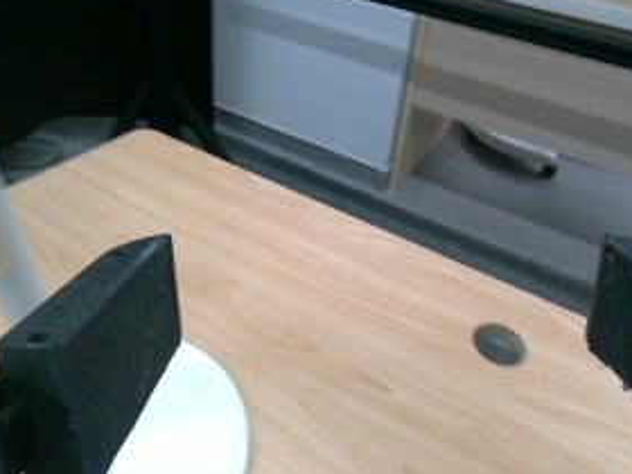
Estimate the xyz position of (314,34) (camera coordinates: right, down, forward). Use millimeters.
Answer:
(-2, -627, 1506)

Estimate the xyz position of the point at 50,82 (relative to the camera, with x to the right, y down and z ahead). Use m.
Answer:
(-0.846, -0.496, 1.596)

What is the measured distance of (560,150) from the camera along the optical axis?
132.6 centimetres

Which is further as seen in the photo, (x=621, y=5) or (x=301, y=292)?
(x=621, y=5)

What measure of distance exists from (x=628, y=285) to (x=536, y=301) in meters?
0.448

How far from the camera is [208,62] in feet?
4.726

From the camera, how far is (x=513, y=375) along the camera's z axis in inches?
16.56

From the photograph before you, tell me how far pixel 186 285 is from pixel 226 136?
1.477 metres

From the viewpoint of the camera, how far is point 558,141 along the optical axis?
1.314 meters

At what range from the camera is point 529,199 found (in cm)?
169.2

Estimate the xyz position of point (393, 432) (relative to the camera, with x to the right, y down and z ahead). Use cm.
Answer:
(6.0, 14.9, 37.6)

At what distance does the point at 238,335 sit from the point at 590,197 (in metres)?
1.706

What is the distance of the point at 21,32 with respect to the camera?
1450 mm

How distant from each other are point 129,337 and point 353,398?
0.340 meters

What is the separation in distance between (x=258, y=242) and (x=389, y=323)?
16.7cm

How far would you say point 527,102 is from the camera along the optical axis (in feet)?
4.289

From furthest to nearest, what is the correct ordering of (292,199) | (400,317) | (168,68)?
(168,68), (292,199), (400,317)

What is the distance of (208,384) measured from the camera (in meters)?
0.383

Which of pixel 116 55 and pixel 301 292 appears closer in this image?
pixel 301 292

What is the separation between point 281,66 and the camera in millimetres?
1635

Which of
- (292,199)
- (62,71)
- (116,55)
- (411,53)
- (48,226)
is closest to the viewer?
(48,226)

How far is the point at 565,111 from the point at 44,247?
1.257 m

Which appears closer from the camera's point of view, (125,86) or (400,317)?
(400,317)
